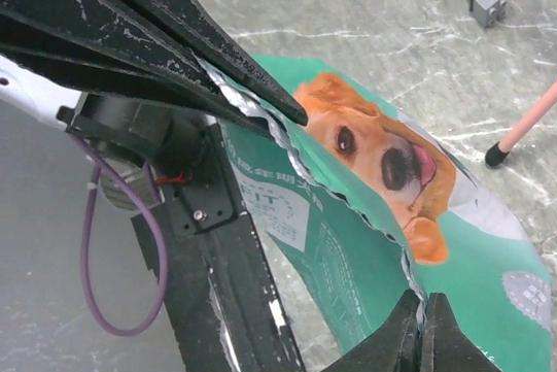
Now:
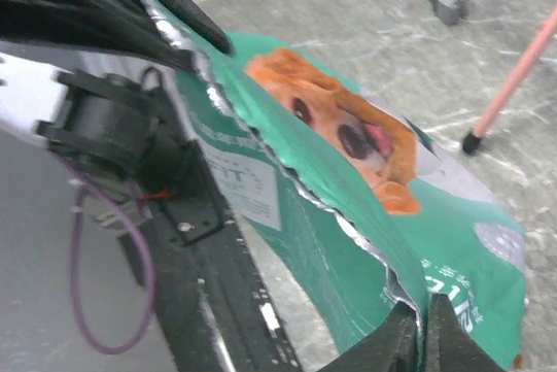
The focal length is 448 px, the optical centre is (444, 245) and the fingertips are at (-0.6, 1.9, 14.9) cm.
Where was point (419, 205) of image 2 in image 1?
[447, 250]
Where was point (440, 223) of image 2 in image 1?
[467, 274]
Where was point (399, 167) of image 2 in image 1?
[433, 197]
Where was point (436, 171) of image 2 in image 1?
[469, 201]
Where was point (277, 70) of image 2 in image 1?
[322, 98]
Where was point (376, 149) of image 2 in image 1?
[417, 176]
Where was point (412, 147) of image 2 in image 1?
[453, 173]
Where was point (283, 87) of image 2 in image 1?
[330, 115]
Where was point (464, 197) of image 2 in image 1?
[493, 233]
